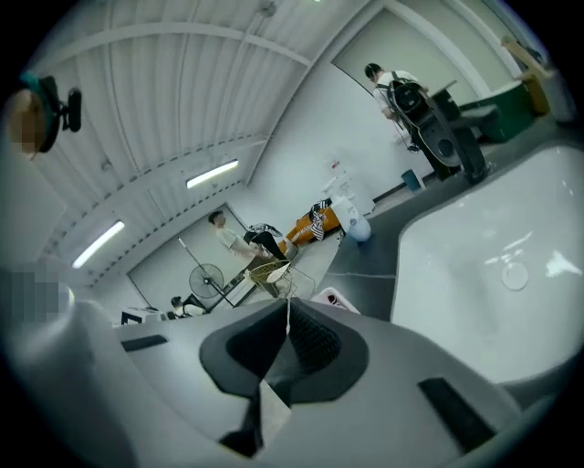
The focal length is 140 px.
From the lens, the surface at (x=329, y=136) is about 2.3 m away.
Judging by eye, the surface at (x=360, y=162) is 2.3 m from the camera.
Along the camera's viewing axis, the surface at (x=212, y=306) is 2.9 m out.
The front-to-back separation from the surface at (x=342, y=138) back to the surface at (x=297, y=149) is 0.7 m.
